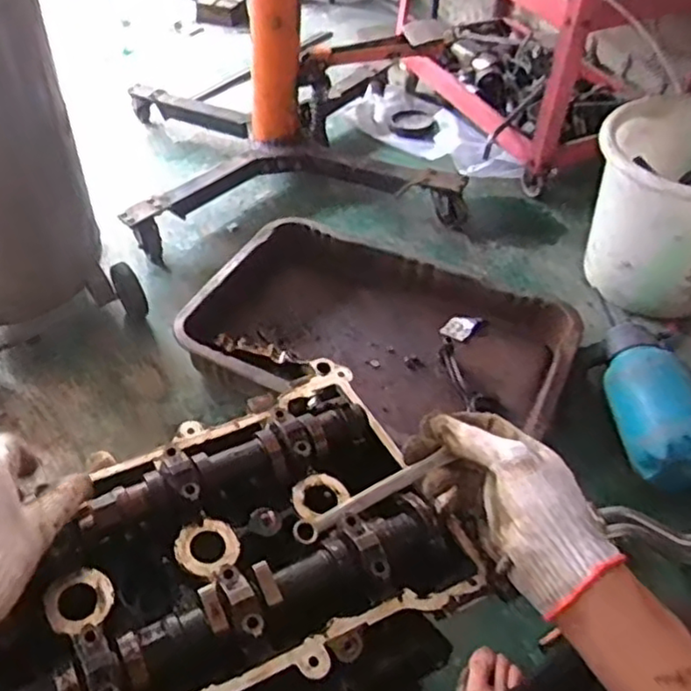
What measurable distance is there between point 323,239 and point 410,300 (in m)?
0.228

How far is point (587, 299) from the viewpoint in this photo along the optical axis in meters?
1.464

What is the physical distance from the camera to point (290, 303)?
5.059 ft

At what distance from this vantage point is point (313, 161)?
5.516 ft

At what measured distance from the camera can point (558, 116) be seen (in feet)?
5.231

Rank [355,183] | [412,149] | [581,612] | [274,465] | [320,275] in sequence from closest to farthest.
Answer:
[581,612] < [274,465] < [320,275] < [355,183] < [412,149]

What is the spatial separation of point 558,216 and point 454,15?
1.223 metres

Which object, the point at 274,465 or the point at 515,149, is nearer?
the point at 274,465

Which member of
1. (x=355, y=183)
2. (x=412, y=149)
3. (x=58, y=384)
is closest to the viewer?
(x=58, y=384)

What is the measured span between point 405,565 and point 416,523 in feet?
0.091

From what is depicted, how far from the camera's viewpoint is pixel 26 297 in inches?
46.12

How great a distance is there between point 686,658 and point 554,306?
0.979 meters

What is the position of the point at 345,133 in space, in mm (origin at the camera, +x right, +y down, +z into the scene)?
(-10, -609, 1905)

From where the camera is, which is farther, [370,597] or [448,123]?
[448,123]

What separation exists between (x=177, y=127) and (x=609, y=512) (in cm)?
149.1

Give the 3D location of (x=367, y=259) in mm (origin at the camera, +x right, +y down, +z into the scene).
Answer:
(39, -184, 1424)

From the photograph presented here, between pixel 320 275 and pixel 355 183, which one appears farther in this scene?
pixel 355 183

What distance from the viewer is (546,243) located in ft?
5.529

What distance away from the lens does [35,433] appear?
1.108 meters

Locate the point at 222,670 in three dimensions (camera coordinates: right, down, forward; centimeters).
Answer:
(-7.3, 19.1, 38.0)

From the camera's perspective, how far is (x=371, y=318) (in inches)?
54.94

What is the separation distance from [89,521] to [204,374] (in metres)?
0.803

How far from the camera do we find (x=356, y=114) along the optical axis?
1.995 meters
